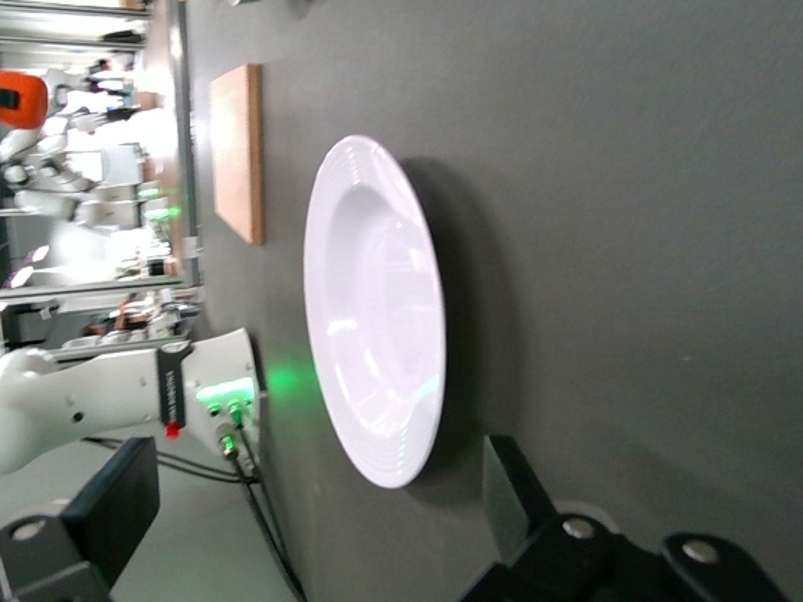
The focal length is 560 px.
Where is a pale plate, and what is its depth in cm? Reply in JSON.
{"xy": [371, 330], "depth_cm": 40.0}
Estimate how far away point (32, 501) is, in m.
0.837
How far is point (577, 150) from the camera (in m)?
0.220
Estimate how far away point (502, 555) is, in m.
0.125
